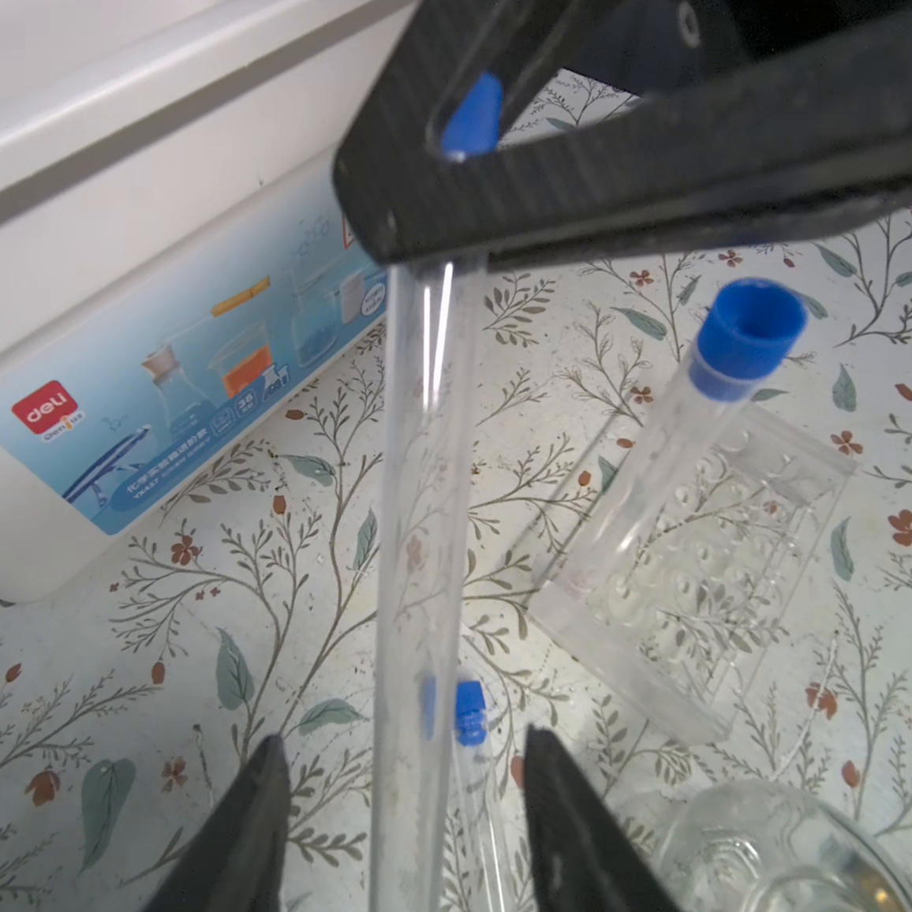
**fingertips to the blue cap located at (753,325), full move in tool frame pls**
Move the gripper 66 mm to the right, 64 mm up and 37 mm forward.

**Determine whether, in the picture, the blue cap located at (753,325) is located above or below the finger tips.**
The blue cap located at (753,325) appears above the finger tips in the picture.

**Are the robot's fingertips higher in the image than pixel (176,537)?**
No.

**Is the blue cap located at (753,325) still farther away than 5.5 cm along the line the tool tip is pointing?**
No

